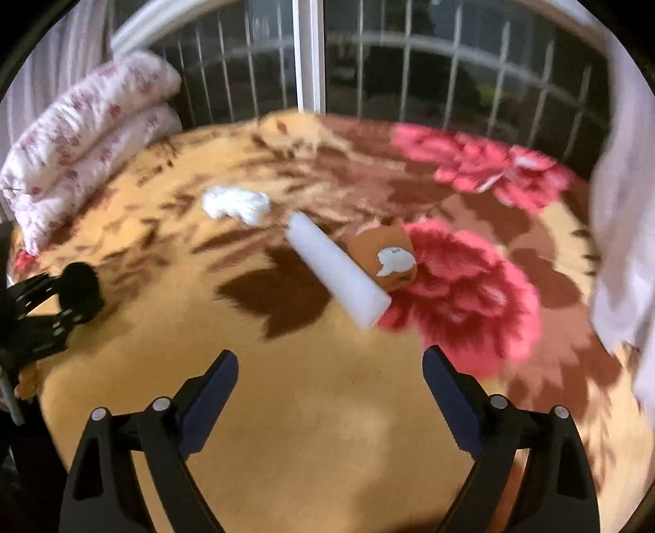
Q1. For this image, determine the depth of the tissue at x=237, y=203.
A1. about 25.0 cm

Q2. How far is the spot at x=324, y=152 from where the picture was taken?
A2. about 37.2 cm

Q3. I'd like to know how much farther the spot at x=332, y=299 is than the spot at x=339, y=456 from where the camera is.
A3. about 8.2 cm

Q4. Find out if the crumpled orange-brown packet at x=384, y=256 is farther than 12 cm from the camera
A4. yes

Q5. Say which is nearer to the lens: the white tube at x=337, y=269 or the spot at x=241, y=176.
A5. the white tube at x=337, y=269

Q6. Can you tell how far the spot at x=406, y=351 is from the camera?
A6. about 18.0 cm

Q7. What's the depth of the spot at x=408, y=147 in this frame?
A7. about 37.9 cm

Q8. What's the camera's distance to the spot at x=181, y=230?
A8. about 27.1 cm

